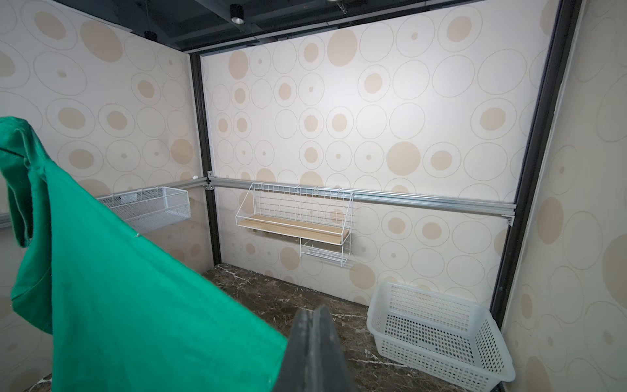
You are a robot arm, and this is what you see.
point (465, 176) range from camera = 67 centimeters
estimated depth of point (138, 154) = 81 centimeters
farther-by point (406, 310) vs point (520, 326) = 22 centimeters
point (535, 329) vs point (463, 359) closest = point (535, 329)
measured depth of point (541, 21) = 53 centimeters
